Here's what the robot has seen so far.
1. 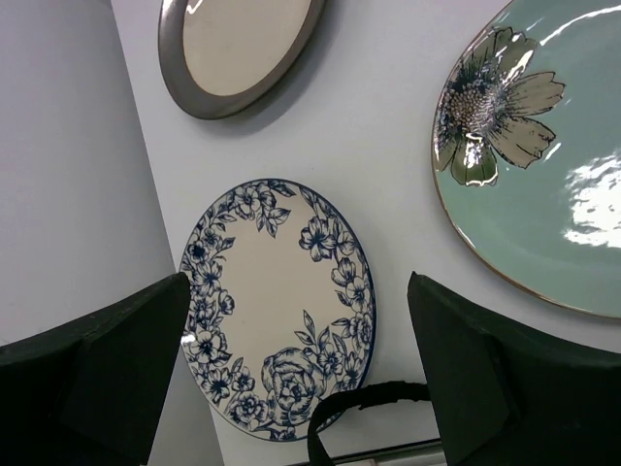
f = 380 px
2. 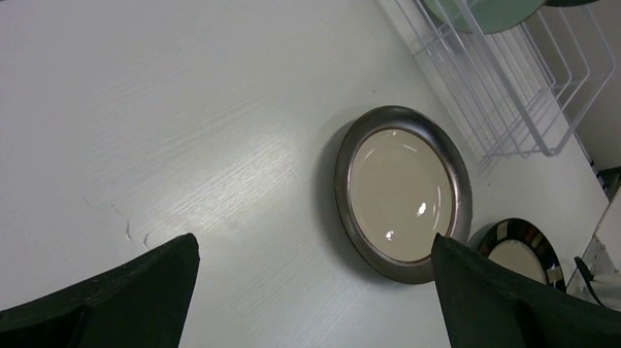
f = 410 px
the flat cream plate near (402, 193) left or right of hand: right
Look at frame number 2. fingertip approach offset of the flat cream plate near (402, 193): 25.0 centimeters
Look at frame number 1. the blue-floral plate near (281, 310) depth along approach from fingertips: 7.7 centimeters
